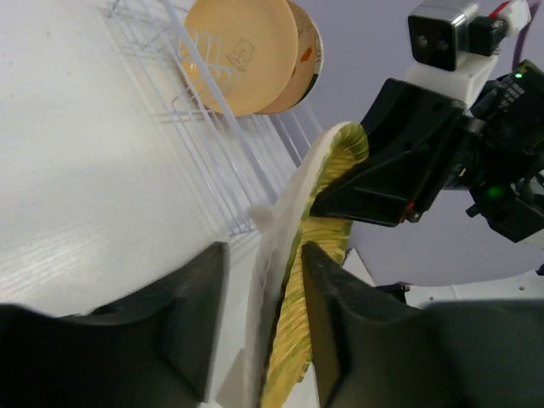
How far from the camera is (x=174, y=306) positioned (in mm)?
78

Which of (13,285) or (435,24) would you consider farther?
(13,285)

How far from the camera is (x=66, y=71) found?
0.372 meters

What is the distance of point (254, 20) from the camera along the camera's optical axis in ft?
1.622

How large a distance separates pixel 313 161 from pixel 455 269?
0.745 m

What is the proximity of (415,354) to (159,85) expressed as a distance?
537 millimetres

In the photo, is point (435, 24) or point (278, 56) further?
point (278, 56)

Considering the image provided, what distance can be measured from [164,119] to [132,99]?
50 millimetres

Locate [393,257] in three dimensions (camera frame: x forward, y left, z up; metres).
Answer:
(0.815, -0.294, -0.118)

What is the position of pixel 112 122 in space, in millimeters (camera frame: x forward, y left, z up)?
(395, 193, 103)

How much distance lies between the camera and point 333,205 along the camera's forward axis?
23.5 cm

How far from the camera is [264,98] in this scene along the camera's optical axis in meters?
0.509

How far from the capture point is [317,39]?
55.9 cm

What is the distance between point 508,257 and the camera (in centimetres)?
71.1

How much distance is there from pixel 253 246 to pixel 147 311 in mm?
451

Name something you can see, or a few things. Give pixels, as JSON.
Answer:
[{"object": "plate", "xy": [327, 182]}]

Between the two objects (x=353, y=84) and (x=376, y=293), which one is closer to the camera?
(x=376, y=293)

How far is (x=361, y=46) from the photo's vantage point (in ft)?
2.330
